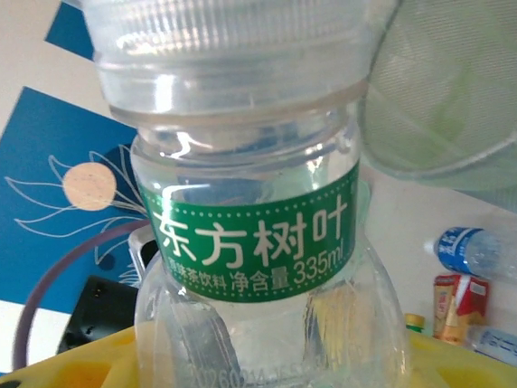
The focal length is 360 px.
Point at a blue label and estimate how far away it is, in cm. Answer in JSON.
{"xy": [451, 246], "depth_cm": 46.8}
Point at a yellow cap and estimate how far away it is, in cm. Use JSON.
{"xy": [413, 320], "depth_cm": 51.8}
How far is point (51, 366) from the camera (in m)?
0.069
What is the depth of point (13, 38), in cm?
70.8
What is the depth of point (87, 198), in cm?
73.4
